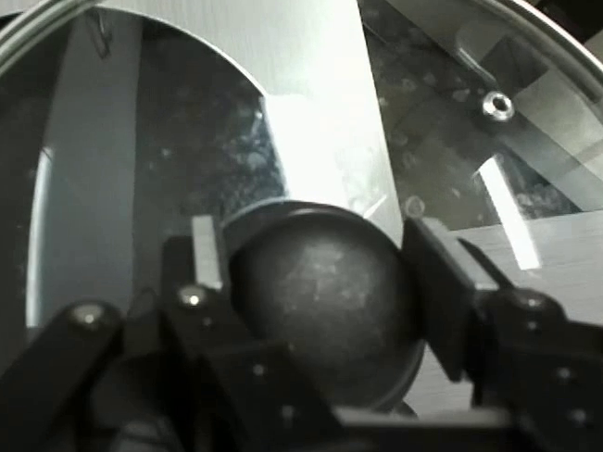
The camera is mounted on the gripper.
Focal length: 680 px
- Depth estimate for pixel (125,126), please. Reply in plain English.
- I'd estimate 218 millimeters.
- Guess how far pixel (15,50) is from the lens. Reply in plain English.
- Roughly 212 millimeters from the viewpoint.
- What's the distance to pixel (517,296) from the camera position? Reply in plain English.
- About 136 millimeters.
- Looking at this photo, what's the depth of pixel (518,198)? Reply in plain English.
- Looks like 232 millimeters.
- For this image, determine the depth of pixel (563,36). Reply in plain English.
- About 235 millimeters.
